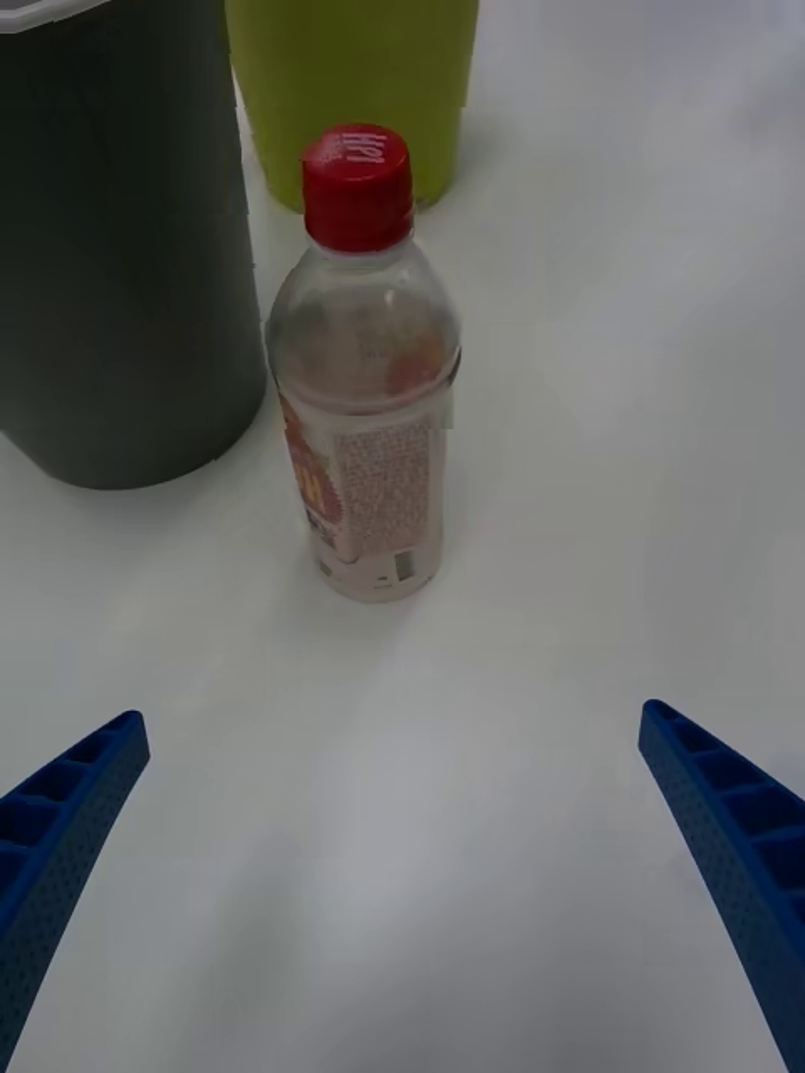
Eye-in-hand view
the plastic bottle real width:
6.5 cm
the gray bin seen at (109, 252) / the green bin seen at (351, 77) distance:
25.1 cm
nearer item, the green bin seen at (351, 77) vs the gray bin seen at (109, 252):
the gray bin
